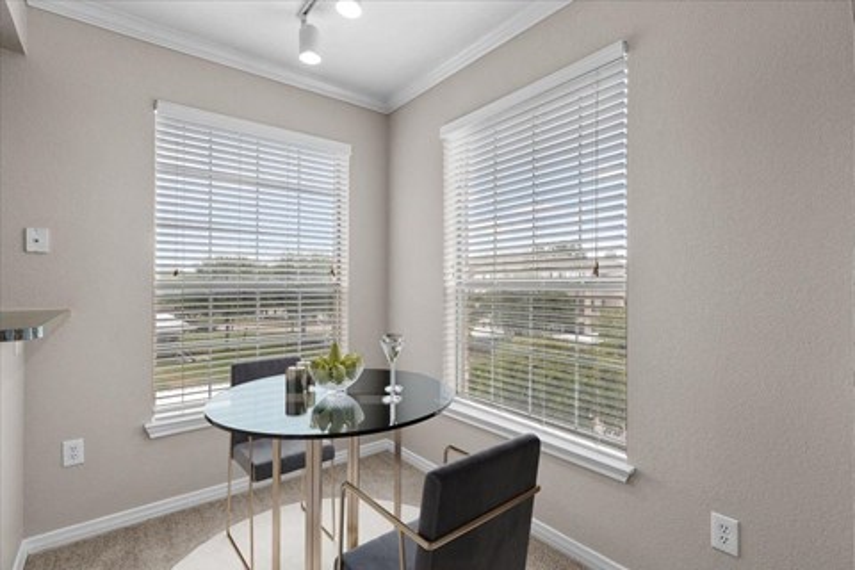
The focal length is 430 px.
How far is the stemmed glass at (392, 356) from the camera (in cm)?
189.9
